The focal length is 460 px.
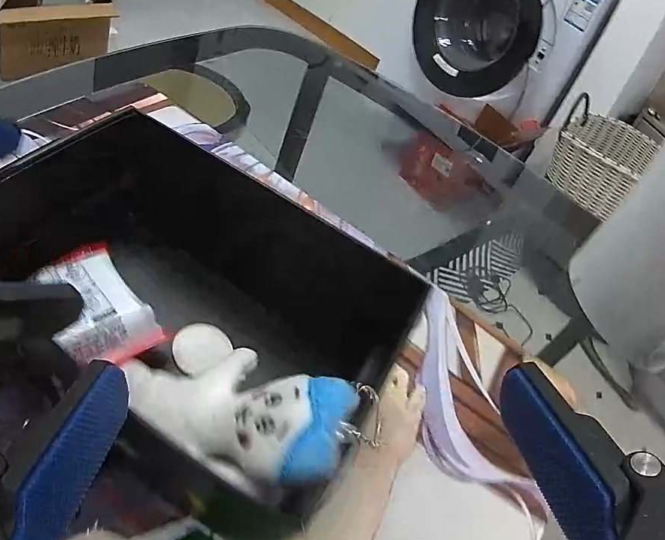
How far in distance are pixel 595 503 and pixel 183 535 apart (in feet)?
0.491

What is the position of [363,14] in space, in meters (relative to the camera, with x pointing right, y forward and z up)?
(0.130, 1.598, 0.989)

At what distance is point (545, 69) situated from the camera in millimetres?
1095

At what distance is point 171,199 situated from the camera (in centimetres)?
23.1

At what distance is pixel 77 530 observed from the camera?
0.464ft

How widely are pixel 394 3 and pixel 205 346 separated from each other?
1.636 m

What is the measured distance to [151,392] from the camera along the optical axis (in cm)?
15.6

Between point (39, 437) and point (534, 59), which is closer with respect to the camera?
point (39, 437)

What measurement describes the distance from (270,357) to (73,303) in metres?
0.126

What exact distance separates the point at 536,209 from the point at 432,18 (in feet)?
3.511

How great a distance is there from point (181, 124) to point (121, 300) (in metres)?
0.202

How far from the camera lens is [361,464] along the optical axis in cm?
20.7

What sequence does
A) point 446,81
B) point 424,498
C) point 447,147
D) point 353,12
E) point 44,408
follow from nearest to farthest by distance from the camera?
point 44,408, point 424,498, point 447,147, point 446,81, point 353,12

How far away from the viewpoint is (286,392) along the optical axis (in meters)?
0.148

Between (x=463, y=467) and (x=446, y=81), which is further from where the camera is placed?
(x=446, y=81)

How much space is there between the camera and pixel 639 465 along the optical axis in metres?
0.067

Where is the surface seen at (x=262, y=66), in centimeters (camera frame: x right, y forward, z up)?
(-8.5, 52.0, 24.7)

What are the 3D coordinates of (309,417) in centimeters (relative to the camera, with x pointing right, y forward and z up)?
(-0.7, 14.0, -4.7)

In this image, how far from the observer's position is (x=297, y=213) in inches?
7.95

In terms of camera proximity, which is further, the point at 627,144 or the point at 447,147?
the point at 627,144

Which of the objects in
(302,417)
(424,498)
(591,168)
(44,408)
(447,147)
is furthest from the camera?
(591,168)

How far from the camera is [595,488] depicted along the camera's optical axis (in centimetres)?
6.6

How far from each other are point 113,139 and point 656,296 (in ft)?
1.281
